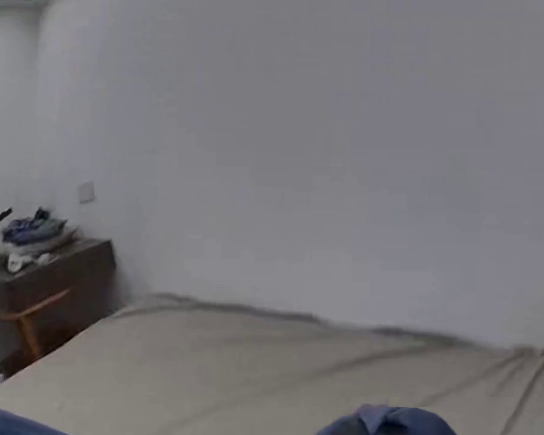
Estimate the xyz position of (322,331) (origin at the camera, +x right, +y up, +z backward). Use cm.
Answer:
(15.4, -36.6, -105.3)

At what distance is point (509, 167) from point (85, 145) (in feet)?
6.11

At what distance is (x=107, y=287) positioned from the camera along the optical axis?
169.5 cm

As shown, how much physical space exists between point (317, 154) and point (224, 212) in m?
0.42

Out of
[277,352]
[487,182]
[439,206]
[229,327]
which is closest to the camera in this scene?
[487,182]

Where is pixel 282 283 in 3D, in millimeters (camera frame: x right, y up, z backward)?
(34, -229, -1193)

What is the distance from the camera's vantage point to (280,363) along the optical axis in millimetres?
892

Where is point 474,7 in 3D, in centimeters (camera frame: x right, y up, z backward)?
(49.0, 61.0, -72.3)

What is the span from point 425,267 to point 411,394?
38.8 centimetres

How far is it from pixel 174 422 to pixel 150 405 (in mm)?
105

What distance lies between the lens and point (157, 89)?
1342mm

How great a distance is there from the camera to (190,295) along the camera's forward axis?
1446 mm

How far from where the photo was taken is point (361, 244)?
1.02 metres

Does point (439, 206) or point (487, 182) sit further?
point (439, 206)

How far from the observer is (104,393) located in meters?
0.82

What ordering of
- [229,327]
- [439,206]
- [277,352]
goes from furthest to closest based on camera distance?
[229,327]
[277,352]
[439,206]

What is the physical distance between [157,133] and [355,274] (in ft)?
3.18

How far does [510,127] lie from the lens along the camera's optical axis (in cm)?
73.6

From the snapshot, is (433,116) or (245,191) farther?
(245,191)

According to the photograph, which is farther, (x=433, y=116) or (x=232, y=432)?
(x=433, y=116)

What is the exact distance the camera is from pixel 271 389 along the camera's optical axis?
0.79 m

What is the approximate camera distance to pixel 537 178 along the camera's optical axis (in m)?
0.71

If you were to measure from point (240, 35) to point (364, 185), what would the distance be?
0.68 metres
